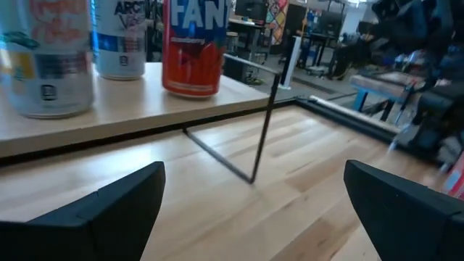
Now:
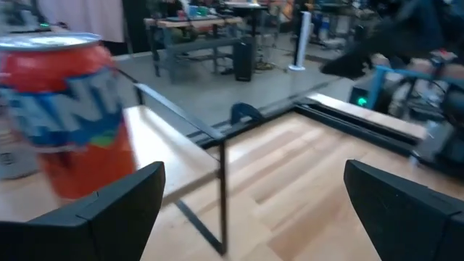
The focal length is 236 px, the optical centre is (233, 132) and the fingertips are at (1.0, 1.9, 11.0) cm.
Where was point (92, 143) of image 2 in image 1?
[213, 43]
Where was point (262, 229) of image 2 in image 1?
[279, 172]
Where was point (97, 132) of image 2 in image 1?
[217, 35]
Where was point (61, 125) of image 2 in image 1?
[204, 22]
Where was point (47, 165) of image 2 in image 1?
[180, 54]
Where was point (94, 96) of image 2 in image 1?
[224, 11]
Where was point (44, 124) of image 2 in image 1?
[195, 19]
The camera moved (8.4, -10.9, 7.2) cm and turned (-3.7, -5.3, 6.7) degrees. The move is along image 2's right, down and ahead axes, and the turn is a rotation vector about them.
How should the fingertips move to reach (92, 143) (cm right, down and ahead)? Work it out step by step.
In image 1: (213, 43)
Lens distortion: small
Without the rotation = (213, 43) rotated by (3.7, 5.3, -6.7) degrees = (223, 27)
Shift in x = 223 - 92 = 131 px
Pixels from centre = 223 - 233 = -10 px
Depth = (focal length * move right - pixels from centre * move ahead) / shift = (236 * 8.4 - (-10) * 7.2) / 131 = (1982.4 - (-72)) / 131 = 2054.4 / 131 = 15.7 cm
Right of the camera = (x - centre x) * depth / focal length = (92 - 233) * 15.7 / 236 = -9.4 cm
Down from the camera = (y - centre y) * depth / focal length = (143 - 132) * 15.7 / 236 = 0.7 cm
Offset = (right, down, depth) - fingertips = (-9.4, 0.7, 15.7) - (1.0, 1.9, 11.0) = (-10.4, -1.2, 4.7) cm
Would the fingertips close on that exact spot? no
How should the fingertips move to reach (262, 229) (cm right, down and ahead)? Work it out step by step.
In image 1: (279, 172)
Lens distortion: small
Without the rotation = (279, 172) rotated by (3.7, 5.3, -6.7) degrees = (305, 150)
Shift in y = 150 - 229 = -79 px
Pixels from centre = 150 - 132 = 18 px
Depth = (focal length * move down - pixels from centre * move ahead) / shift = (236 * (-10.9) - 18 * 7.2) / (-79) = (-2572.4 - 129.6) / (-79) = -2702 / (-79) = 34.2 cm
Right of the camera ≈ 4.3 cm
Down from the camera ≈ 14.2 cm
Offset = (right, down, depth) - fingertips = (4.3, 14.2, 34.2) - (1.0, 1.9, 11.0) = (3.3, 12.3, 23.2) cm
Would the fingertips close on that exact spot? no
